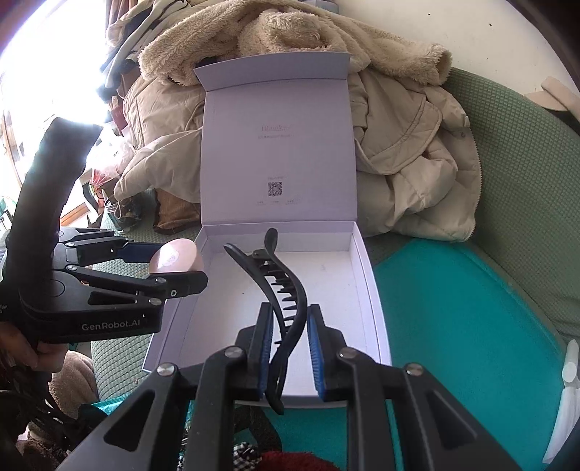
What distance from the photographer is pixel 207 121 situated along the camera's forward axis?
29.0 cm

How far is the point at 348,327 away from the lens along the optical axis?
24.2 centimetres

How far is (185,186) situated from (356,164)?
0.269 m

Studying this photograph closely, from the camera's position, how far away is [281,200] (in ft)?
0.989

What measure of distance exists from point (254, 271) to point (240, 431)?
173mm

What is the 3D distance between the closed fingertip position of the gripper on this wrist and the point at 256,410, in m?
0.141

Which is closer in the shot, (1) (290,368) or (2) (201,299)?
(1) (290,368)

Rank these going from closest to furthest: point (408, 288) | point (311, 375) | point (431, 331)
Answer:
point (311, 375) < point (431, 331) < point (408, 288)

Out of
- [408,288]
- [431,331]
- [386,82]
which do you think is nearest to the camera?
[431,331]

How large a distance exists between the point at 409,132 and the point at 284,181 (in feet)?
0.835

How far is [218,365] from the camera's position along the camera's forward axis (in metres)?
0.065

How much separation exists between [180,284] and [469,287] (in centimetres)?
38.3

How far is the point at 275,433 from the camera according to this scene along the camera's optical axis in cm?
16.4

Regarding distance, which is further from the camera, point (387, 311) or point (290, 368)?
point (387, 311)

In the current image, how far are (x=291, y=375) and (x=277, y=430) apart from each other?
2.50 inches

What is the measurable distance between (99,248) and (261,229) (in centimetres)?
21.9

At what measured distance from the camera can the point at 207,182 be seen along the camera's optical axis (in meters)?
0.304

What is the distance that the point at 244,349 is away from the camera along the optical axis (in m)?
0.077

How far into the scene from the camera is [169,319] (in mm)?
214

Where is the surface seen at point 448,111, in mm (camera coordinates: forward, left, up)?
(246, -271, 236)

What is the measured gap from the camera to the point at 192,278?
155 millimetres

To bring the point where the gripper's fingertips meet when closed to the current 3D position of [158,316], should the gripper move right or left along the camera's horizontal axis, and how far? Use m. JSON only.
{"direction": "left", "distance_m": 0.071}

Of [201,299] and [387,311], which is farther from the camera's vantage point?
[201,299]

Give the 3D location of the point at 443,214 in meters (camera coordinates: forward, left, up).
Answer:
(0.308, -0.265, 0.061)

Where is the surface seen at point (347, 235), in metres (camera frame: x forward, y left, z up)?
(0.315, -0.087, 0.022)

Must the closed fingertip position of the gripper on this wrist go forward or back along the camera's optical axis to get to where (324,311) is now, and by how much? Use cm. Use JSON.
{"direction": "forward", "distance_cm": 13.3}

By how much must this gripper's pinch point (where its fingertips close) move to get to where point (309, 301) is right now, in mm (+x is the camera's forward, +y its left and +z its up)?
(145, -26, -28)
